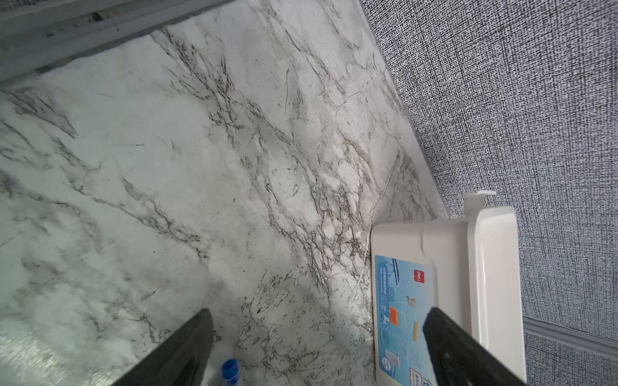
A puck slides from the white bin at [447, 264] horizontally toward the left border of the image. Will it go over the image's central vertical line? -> Yes.
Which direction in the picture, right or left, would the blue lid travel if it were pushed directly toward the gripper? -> Right.
